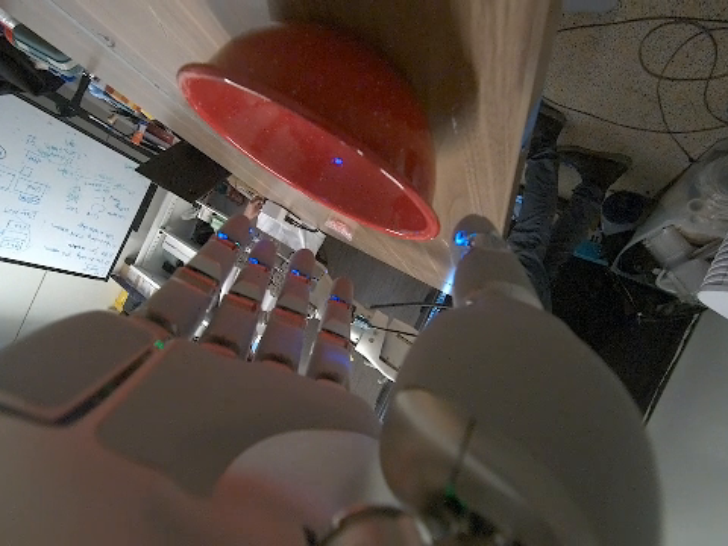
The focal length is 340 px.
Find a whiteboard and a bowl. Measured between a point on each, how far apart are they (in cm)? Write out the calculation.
Whiteboard: at (0, 187), depth ≈ 167.9 cm
Bowl: at (296, 91), depth ≈ 13.1 cm
Difference across the image ≈ 171.2 cm
Depth difference = 167.9 - 13.1 = 154.8 cm
Straight-line distance = sqrt(difference across the image^2 + depth difference^2) = sqrt(171.2^2 + 154.8^2) = 230.8 cm
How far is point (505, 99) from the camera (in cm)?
15.1
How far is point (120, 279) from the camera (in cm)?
241.3
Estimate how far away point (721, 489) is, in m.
1.428
